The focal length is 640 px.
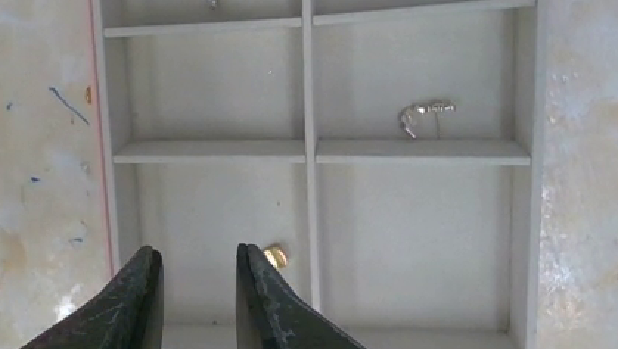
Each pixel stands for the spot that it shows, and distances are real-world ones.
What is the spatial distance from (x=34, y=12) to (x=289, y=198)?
0.455ft

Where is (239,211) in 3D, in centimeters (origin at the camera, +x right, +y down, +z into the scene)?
(-3.1, 1.6, 27.6)

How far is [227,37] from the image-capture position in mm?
261

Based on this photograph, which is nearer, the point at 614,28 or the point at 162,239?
the point at 614,28

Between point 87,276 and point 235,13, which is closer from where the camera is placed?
point 235,13

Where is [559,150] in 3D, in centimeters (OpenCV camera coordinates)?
(9.7, -0.9, 26.6)

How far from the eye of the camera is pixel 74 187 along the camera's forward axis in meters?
0.280

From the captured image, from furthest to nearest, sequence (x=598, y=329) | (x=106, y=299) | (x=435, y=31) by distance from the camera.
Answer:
(x=598, y=329), (x=435, y=31), (x=106, y=299)

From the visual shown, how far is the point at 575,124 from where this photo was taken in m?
0.264

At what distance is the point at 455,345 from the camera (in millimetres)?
270

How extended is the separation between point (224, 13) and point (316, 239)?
9.9 cm

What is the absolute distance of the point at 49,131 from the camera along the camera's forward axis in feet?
0.905

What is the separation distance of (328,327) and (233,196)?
0.595 feet

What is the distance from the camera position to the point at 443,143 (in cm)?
26.0

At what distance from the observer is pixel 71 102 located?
27.3 centimetres

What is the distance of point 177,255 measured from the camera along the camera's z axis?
11.09 inches

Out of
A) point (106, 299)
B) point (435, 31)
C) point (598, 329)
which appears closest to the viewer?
point (106, 299)

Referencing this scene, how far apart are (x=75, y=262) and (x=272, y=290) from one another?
0.668ft

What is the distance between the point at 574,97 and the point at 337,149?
94mm

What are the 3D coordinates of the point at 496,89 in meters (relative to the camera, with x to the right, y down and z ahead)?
(0.071, -0.033, 0.259)

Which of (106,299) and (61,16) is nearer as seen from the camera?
(106,299)

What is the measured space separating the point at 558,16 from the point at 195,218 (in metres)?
0.166

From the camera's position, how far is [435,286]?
0.278 m
